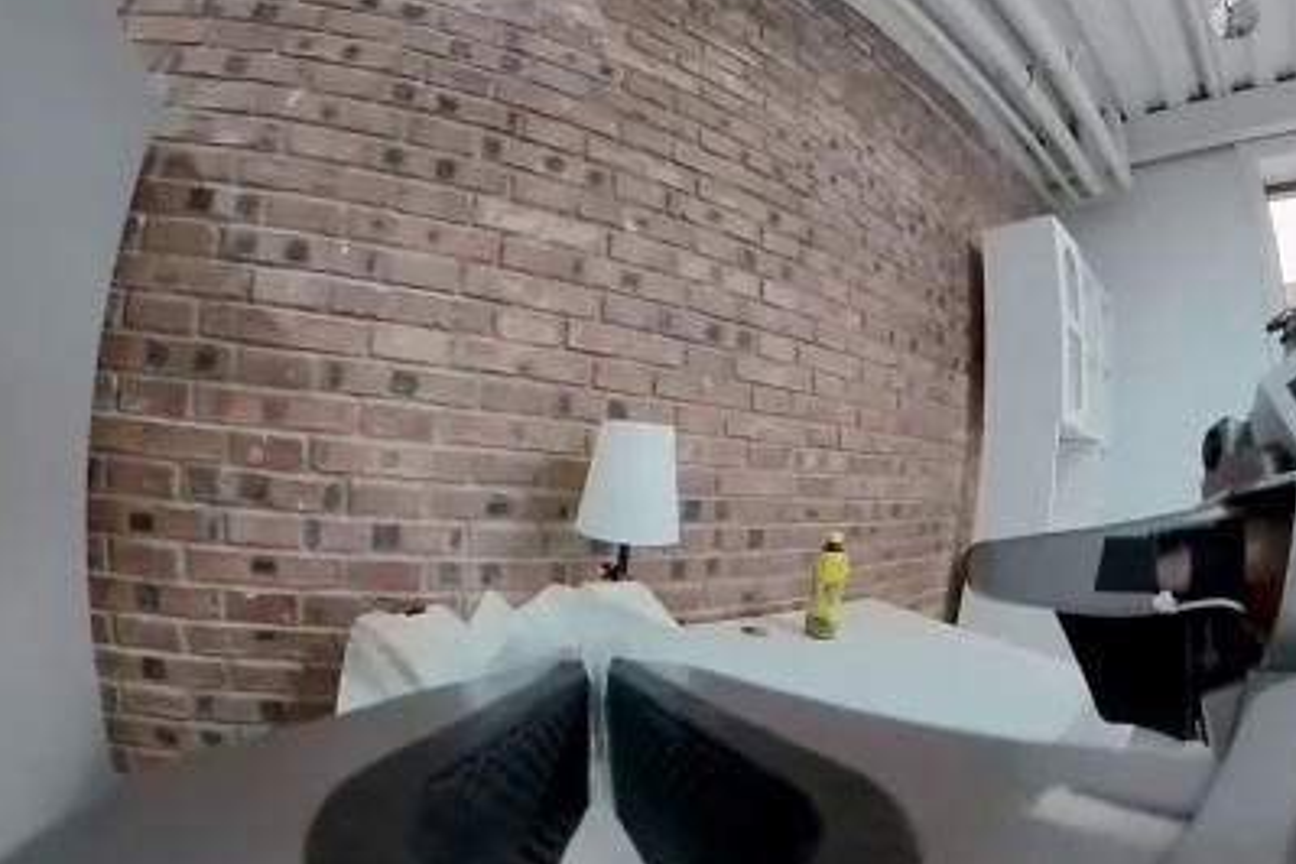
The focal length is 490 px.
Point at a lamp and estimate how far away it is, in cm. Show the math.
Pixel: (628, 495)
Edges: (583, 500), (677, 500)
Apparent size = 677 − 583 = 94 px
True size ≈ 13.6 cm
Depth = focal length × true size / apparent size = 490 × 13.6 / 94 = 70.9 cm
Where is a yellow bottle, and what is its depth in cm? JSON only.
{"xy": [829, 566], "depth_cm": 86.9}
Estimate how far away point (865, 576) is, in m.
1.195
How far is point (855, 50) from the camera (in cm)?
121.0
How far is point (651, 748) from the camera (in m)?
0.085
